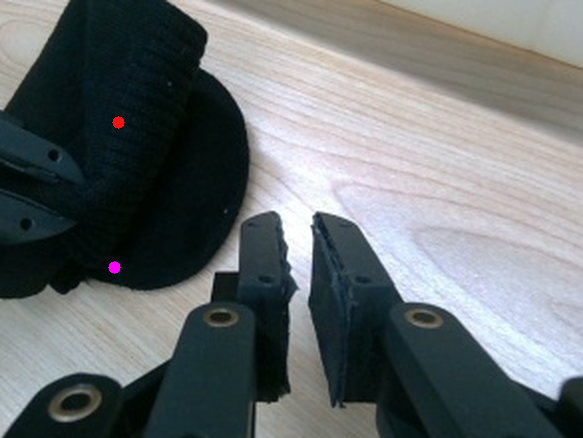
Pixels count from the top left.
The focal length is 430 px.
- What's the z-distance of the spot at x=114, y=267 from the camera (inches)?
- 5.6 in
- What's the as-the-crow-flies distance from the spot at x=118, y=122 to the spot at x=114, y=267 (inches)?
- 2.0 in
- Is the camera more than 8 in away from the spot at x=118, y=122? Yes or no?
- no
